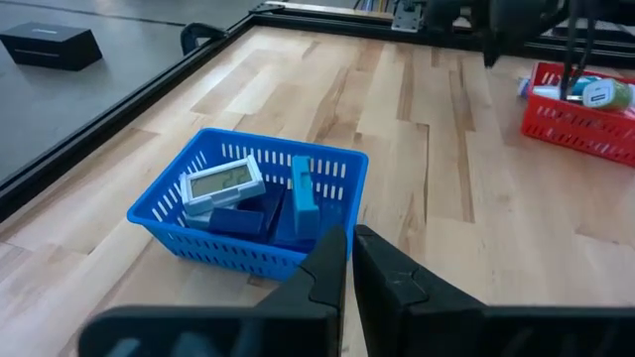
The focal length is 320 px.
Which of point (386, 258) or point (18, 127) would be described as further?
point (18, 127)

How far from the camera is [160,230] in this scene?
21.8 centimetres

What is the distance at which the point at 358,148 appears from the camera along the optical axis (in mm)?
371

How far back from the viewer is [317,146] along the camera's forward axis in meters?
0.277

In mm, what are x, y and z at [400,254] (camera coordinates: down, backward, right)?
(19, -81, 20)

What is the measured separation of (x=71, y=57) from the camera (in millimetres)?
2233

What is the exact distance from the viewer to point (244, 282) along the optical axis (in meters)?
0.246

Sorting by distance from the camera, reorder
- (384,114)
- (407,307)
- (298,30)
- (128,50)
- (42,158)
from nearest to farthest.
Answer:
1. (407,307)
2. (42,158)
3. (384,114)
4. (298,30)
5. (128,50)

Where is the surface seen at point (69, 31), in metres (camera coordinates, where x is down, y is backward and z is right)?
(-1.082, -2.287, -1.802)

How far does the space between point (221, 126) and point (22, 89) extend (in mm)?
2502

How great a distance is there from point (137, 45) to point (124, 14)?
2.732ft

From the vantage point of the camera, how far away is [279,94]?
0.456 m

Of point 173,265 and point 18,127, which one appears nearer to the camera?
point 173,265

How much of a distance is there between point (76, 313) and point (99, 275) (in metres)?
0.030

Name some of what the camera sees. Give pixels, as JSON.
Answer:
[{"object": "blue tray", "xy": [248, 204]}]

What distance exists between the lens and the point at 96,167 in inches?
13.23

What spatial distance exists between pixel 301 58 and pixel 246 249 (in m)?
0.425

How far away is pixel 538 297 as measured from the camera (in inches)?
9.53
